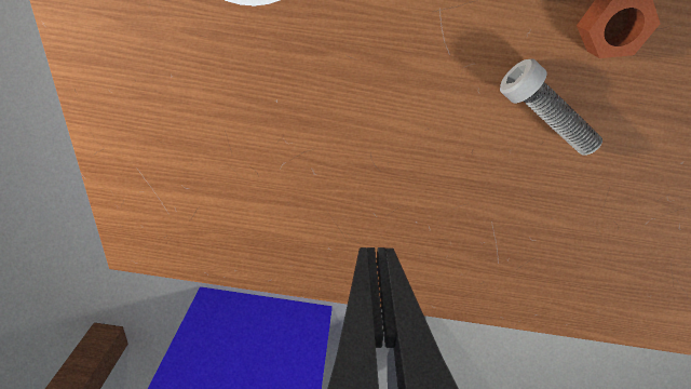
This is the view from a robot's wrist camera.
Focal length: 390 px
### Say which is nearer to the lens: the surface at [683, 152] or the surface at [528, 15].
The surface at [528, 15]

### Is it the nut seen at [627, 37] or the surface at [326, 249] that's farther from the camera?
The surface at [326, 249]

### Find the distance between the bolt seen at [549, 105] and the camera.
Approximately 29.0cm

